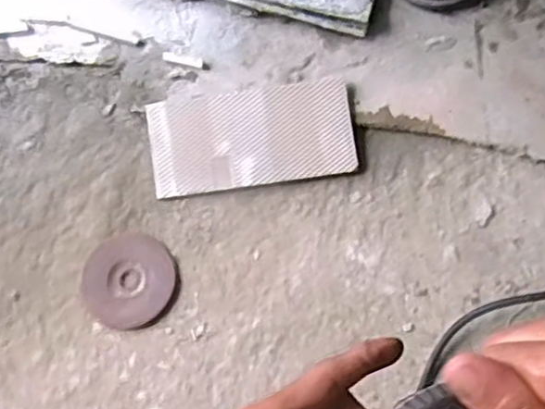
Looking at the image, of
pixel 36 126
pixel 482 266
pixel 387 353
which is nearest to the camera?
pixel 387 353

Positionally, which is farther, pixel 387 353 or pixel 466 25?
pixel 466 25

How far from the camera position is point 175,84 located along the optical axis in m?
0.80

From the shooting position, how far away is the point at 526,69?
0.77m

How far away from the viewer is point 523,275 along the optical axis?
2.422 ft

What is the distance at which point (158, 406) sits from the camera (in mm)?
737

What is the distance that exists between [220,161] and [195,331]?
18.4cm

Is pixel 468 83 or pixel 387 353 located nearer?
pixel 387 353

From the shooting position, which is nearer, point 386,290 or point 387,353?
point 387,353

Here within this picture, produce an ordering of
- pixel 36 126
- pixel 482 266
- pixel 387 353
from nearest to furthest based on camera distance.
pixel 387 353 → pixel 482 266 → pixel 36 126

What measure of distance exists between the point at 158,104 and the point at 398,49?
0.922ft

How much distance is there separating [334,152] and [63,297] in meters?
0.33

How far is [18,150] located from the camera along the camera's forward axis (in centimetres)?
81.4

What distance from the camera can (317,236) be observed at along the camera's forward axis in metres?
0.76

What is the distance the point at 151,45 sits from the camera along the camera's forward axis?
81.0cm

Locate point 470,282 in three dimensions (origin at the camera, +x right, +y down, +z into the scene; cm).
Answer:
(21.4, 8.5, 73.9)

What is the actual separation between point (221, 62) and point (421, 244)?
30.6 cm

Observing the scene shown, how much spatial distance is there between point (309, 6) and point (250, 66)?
0.312 ft

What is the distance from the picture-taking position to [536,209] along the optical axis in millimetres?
750

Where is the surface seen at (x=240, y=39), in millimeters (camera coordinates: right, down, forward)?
(-36, -191, 803)

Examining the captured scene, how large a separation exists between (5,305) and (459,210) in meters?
0.50

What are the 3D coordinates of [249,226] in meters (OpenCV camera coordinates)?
(-0.024, 0.023, 0.773)

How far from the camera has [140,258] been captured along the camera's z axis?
0.77 m
